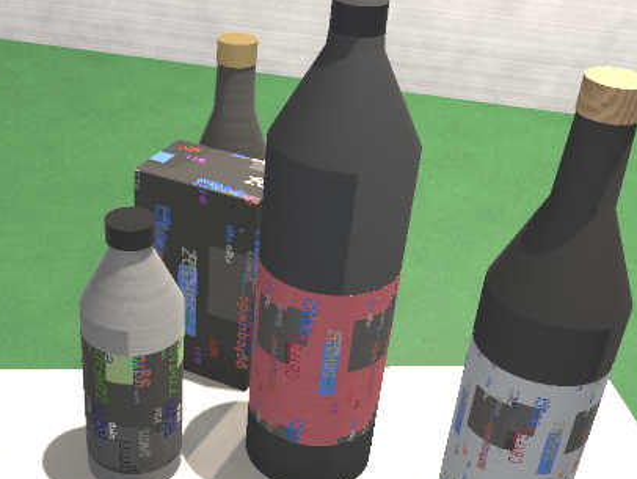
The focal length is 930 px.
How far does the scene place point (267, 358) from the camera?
1.887 ft

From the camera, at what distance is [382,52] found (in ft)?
1.653

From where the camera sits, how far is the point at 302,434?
0.586 m

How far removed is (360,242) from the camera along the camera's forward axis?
52.0 cm

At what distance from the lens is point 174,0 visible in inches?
51.10

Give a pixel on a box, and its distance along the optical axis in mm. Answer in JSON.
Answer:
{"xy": [209, 250], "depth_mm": 649}

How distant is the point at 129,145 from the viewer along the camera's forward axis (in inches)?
42.28

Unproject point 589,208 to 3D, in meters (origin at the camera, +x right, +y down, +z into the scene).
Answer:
(0.130, -0.014, 0.463)

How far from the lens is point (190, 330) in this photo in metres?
0.688

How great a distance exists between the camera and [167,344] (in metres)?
0.547
